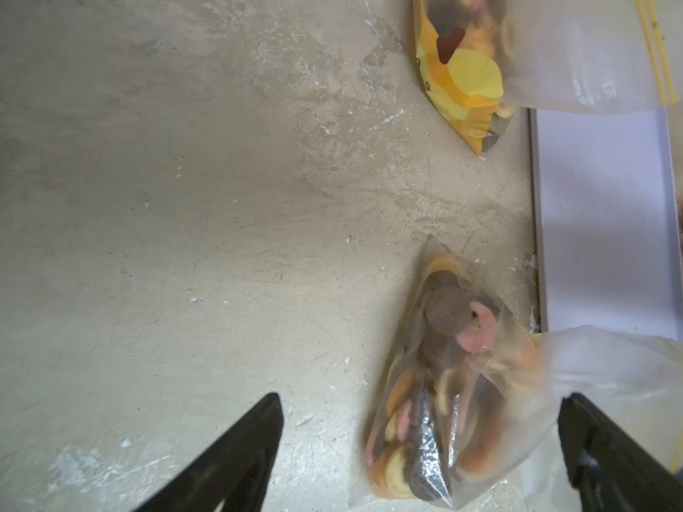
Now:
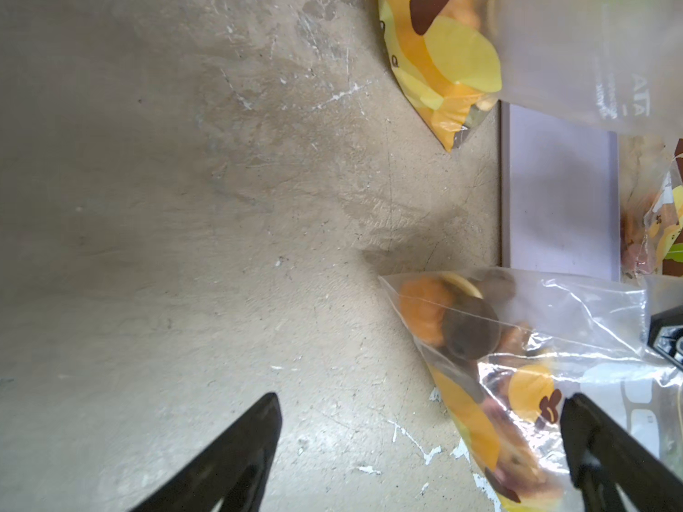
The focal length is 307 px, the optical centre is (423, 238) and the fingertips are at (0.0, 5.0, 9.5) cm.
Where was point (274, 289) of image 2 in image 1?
[346, 259]
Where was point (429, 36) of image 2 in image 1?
[450, 64]
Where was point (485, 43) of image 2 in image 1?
[491, 62]
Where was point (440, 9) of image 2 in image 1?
[459, 43]
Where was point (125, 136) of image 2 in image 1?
[258, 156]
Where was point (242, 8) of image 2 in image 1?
[324, 68]
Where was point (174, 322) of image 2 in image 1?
[283, 275]
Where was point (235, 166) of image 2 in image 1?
[320, 172]
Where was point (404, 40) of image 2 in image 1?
[433, 70]
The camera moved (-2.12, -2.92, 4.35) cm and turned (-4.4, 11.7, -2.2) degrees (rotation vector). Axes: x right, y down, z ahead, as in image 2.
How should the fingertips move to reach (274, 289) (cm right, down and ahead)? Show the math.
In image 1: (346, 259)
Lens distortion: small
With the camera's turn undone = (346, 259) rotated by (4.4, -11.7, 2.2) degrees = (275, 232)
Parallax in y = 232 - 289 = -57 px
Pixels from centre = 232 - 238 = -6 px
Depth = (focal length * move down - pixels from centre * move ahead) / parallax = (307 * (-2.92) - (-6) * 4.35) / (-57) = (-896.44 - (-26.1)) / (-57) = -870.34 / (-57) = 15.3 cm
Right of the camera = (x - centre x) * depth / focal length = (274 - 423) * 15.3 / 307 = -7.4 cm
Down from the camera = (y - centre y) * depth / focal length = (289 - 238) * 15.3 / 307 = 2.5 cm
Offset = (right, down, depth) - fingertips = (-7.4, 2.5, 15.3) - (0.0, 5.0, 9.5) = (-7.4, -2.5, 5.8) cm
Is that point where the fingertips would close? no
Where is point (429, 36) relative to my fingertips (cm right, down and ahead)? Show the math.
In image 1: (450, 64)
Lens distortion: small
With the camera's turn undone = (450, 64) rotated by (4.4, -11.7, 2.2) degrees = (394, 31)
Parallax in x = 394 - 429 = -35 px
Pixels from centre = 394 - 423 = -29 px
Depth = (focal length * move right - pixels from centre * move ahead) / parallax = (307 * (-2.12) - (-29) * 4.35) / (-35) = (-650.84 - (-126.15)) / (-35) = -524.69 / (-35) = 15.0 cm
Right of the camera ≈ 0.3 cm
Down from the camera ≈ -9.3 cm
Offset = (right, down, depth) - fingertips = (0.3, -9.3, 15.0) - (0.0, 5.0, 9.5) = (0.3, -14.3, 5.5) cm
Is that point where the fingertips would close? no
